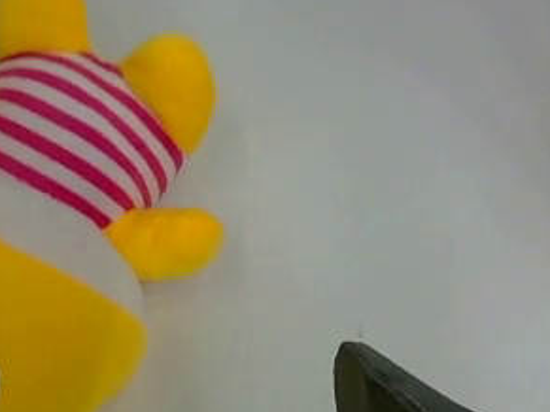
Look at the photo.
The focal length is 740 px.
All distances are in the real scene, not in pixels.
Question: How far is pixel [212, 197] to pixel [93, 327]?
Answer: 122 mm

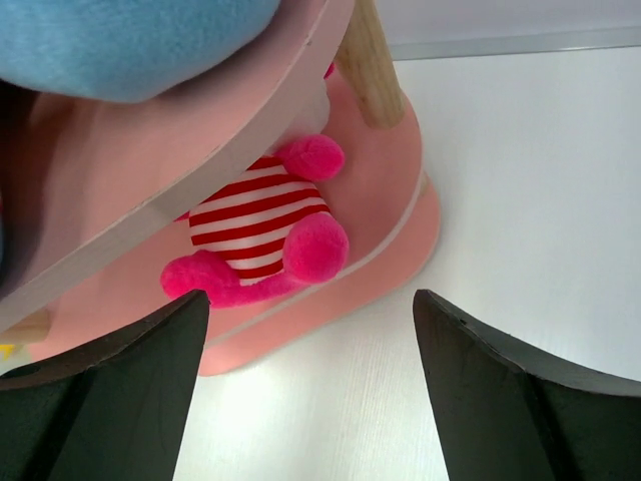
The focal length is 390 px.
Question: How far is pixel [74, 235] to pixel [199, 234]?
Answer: 113 mm

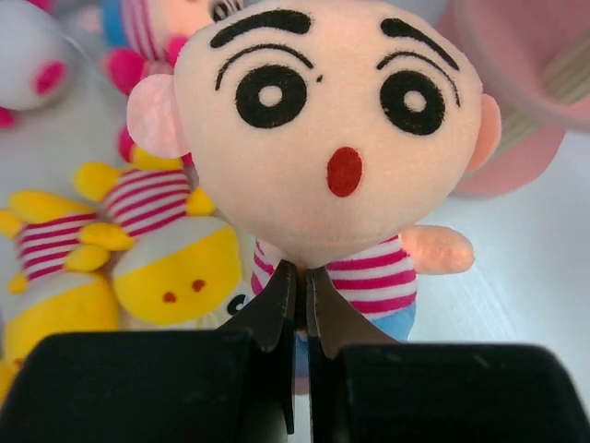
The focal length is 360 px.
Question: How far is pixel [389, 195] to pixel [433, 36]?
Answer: 59 mm

